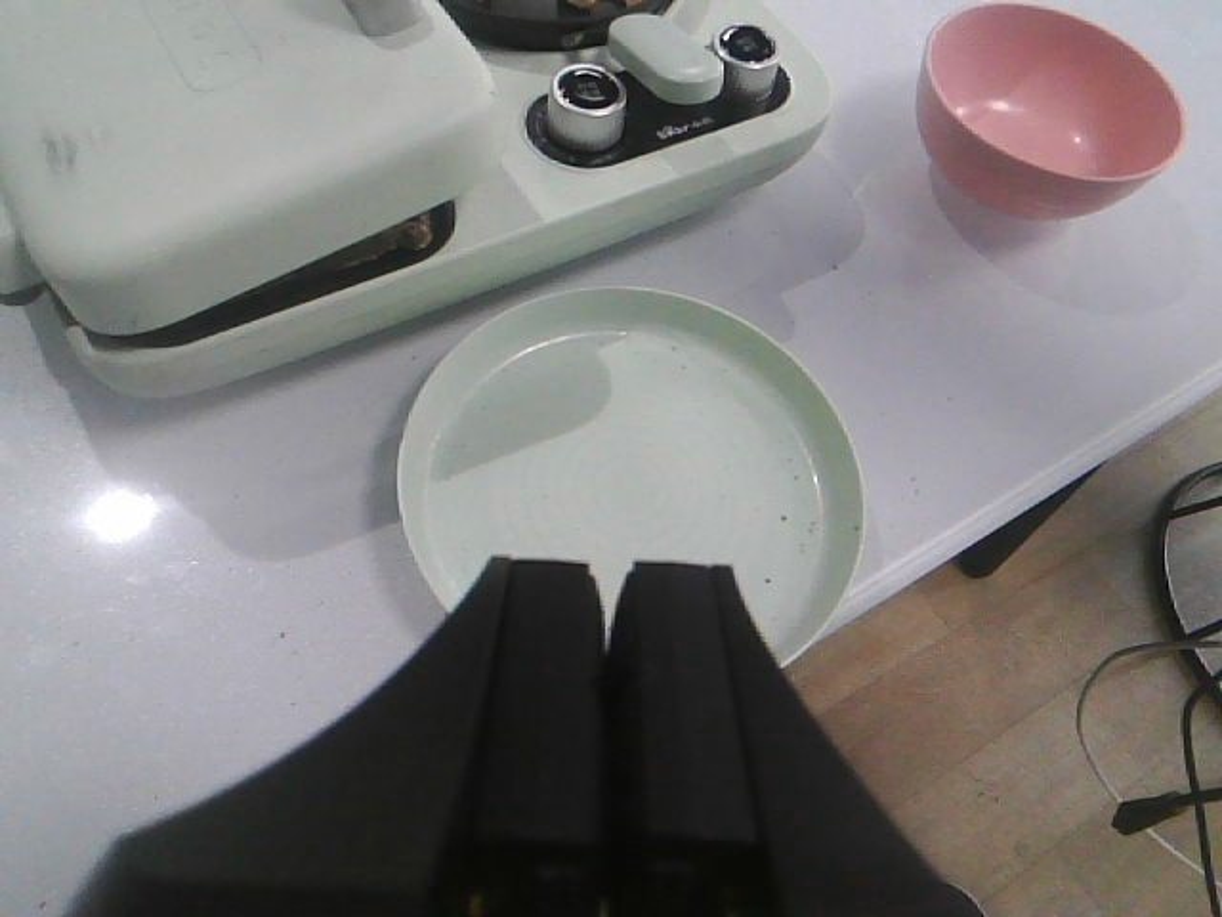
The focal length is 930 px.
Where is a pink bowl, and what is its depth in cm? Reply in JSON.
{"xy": [1045, 119], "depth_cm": 53.0}
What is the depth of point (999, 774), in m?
1.16
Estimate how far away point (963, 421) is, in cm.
43.3
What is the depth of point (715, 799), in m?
0.07
